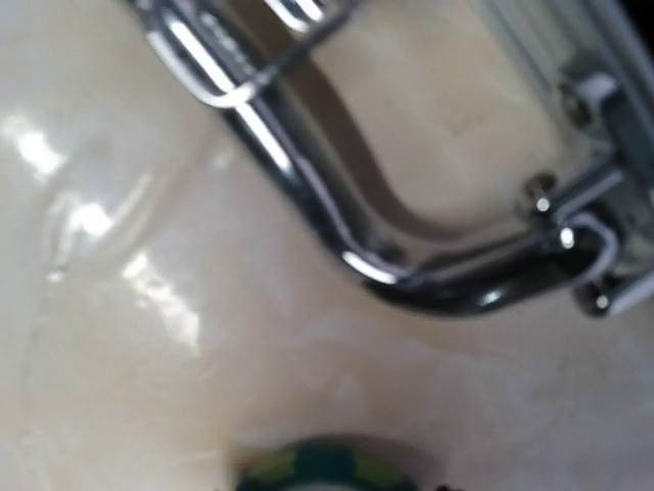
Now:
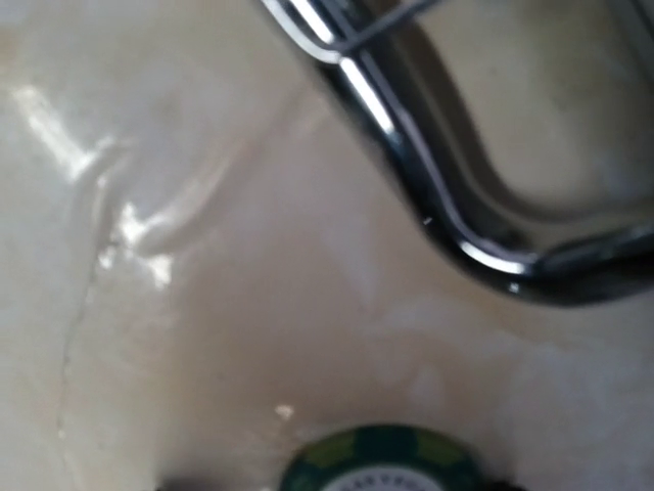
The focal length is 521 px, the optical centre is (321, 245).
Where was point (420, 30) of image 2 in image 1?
[317, 67]
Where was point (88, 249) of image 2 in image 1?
[40, 273]
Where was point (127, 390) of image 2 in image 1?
[81, 399]
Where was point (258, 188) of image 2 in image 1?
[182, 217]
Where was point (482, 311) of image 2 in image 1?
[394, 323]
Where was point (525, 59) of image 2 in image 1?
[418, 91]
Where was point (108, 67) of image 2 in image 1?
[50, 112]
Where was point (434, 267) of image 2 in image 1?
[346, 283]
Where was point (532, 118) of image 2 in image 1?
[428, 144]
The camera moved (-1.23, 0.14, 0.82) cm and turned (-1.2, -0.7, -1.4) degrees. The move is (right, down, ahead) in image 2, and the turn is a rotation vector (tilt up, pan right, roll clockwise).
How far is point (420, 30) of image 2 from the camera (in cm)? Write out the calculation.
Same point in image 1: (317, 67)
Lens distortion: too large to triangulate
Estimated depth ≈ 6.7 cm
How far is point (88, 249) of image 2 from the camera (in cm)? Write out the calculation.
Same point in image 1: (40, 273)
Lens distortion: too large to triangulate
Estimated depth ≈ 8.0 cm
